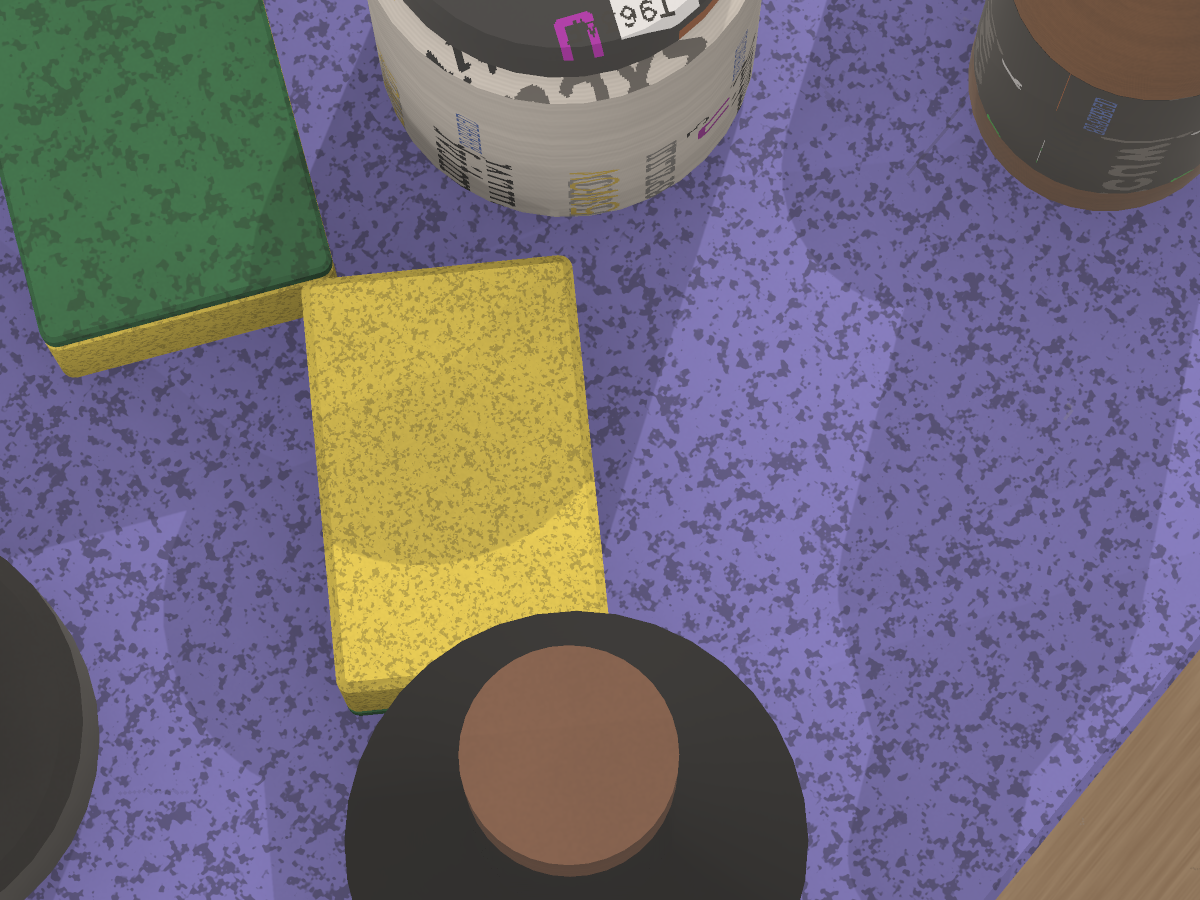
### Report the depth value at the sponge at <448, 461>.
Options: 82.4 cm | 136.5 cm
82.4 cm

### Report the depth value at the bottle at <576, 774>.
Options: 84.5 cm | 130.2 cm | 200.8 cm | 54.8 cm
54.8 cm

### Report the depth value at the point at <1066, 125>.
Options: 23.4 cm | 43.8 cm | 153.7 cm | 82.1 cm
82.1 cm

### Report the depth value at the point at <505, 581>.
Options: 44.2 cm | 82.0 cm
82.0 cm

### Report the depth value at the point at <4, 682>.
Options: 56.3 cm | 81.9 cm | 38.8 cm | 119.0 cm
81.9 cm

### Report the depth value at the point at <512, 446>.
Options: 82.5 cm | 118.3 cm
82.5 cm

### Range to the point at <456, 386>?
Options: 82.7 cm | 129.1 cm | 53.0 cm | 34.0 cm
82.7 cm

